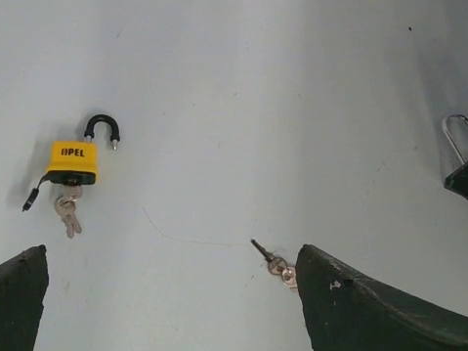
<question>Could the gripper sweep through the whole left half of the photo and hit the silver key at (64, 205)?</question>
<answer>Yes</answer>
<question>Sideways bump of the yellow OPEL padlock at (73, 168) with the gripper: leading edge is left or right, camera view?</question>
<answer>Left</answer>
